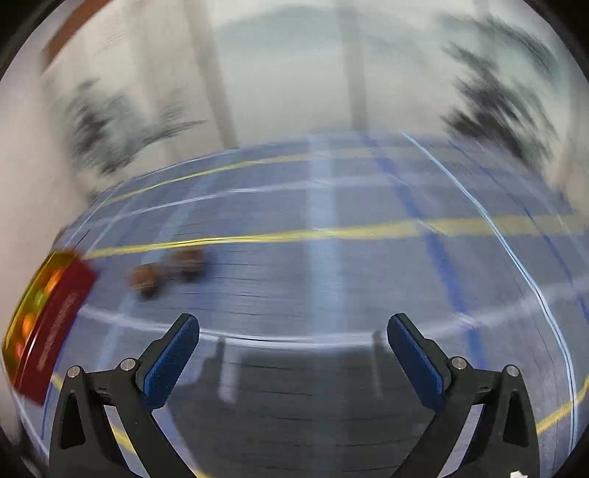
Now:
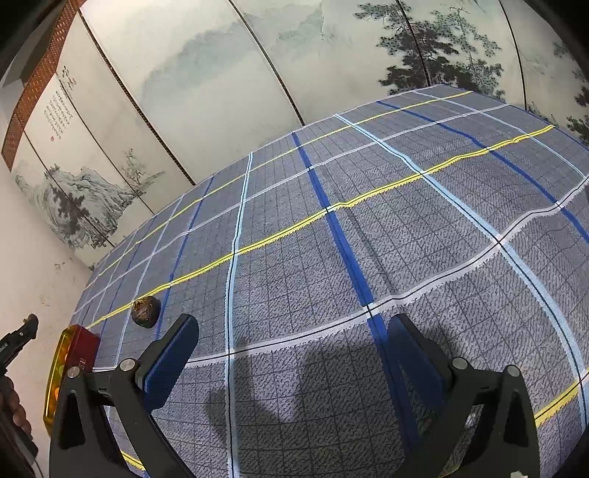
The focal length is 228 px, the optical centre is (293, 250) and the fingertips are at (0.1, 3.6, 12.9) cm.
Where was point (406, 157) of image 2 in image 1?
[476, 202]
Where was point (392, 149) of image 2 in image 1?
[463, 188]
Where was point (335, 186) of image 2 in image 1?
[414, 202]
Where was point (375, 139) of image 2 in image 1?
[446, 172]
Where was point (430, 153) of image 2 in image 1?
[493, 206]
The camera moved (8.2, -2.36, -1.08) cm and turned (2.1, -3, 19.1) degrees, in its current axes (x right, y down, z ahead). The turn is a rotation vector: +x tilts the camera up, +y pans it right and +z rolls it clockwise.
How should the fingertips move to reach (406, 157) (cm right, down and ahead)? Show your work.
Same point in image 1: (476, 202)
Lens distortion: too large to triangulate
Estimated depth: about 21.6 cm
Right of the camera: about 12.7 cm
Down from the camera: about -10.4 cm
Offset = (right, down, depth) - fingertips = (12.7, -10.4, 21.6) - (0.1, 3.6, 12.9) = (12.6, -14.0, 8.7) cm
Between the fingers? no
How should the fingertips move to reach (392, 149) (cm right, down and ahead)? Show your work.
Same point in image 1: (463, 188)
Lens distortion: too large to triangulate
Estimated depth: about 24.0 cm
Right of the camera: about 12.2 cm
Down from the camera: about -12.4 cm
Offset = (right, down, depth) - fingertips = (12.2, -12.4, 24.0) - (0.1, 3.6, 12.9) = (12.1, -16.0, 11.1) cm
Between the fingers? no
